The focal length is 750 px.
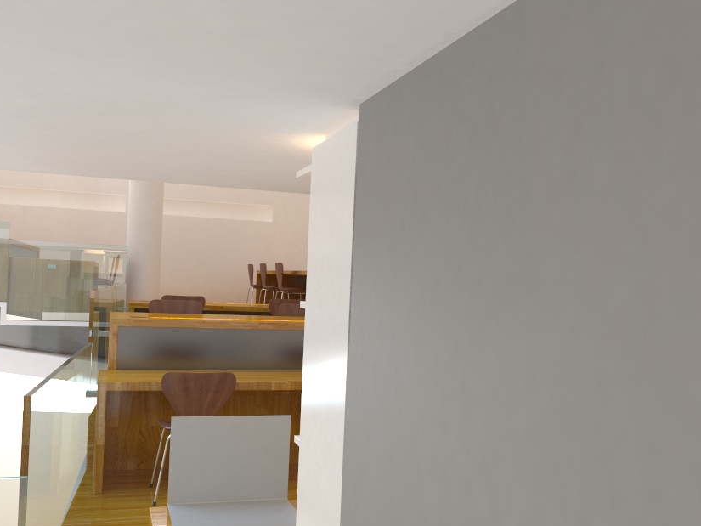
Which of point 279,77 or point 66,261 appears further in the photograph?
point 66,261

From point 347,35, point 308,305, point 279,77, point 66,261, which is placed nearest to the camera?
point 347,35

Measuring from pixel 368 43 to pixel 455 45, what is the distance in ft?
0.41

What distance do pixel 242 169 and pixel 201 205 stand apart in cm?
951

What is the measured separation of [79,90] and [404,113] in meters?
0.65

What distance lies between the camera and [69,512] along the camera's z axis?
371 centimetres

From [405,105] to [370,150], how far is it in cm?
18

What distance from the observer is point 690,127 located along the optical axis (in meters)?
0.61

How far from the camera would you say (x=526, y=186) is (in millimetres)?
851

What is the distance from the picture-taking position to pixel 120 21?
1037 mm

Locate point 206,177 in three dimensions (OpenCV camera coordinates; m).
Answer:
(-0.51, -0.30, 2.65)

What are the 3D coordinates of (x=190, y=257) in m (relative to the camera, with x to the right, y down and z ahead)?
(-2.42, -0.08, 11.43)

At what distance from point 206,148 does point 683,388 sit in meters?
1.63

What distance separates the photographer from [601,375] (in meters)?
0.70

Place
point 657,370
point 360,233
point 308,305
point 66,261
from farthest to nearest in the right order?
1. point 66,261
2. point 308,305
3. point 360,233
4. point 657,370

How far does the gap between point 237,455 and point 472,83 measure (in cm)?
221

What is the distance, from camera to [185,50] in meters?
1.16

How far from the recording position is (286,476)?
116 inches

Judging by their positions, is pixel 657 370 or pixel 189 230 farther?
pixel 189 230

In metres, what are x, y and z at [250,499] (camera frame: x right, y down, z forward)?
(-0.39, 0.91, 2.90)

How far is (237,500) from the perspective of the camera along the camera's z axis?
9.46 ft

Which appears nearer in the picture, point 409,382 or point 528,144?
point 528,144

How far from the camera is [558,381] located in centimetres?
77
